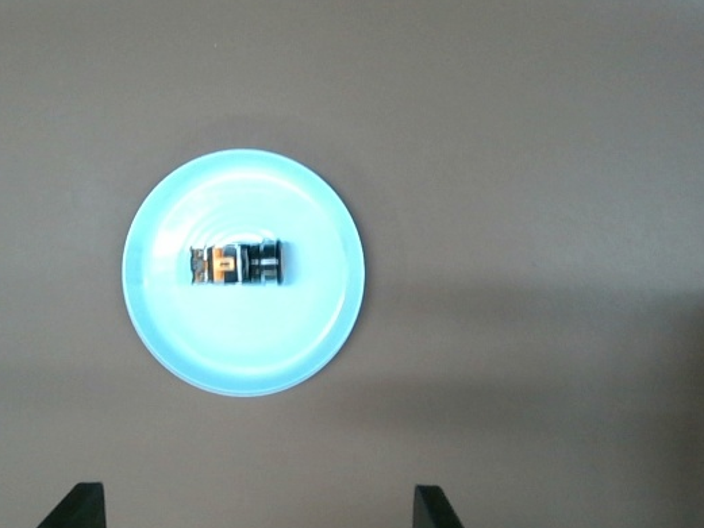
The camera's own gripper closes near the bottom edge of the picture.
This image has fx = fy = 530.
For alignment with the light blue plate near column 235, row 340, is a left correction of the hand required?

yes

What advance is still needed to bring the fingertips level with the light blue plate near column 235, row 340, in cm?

25.1 cm

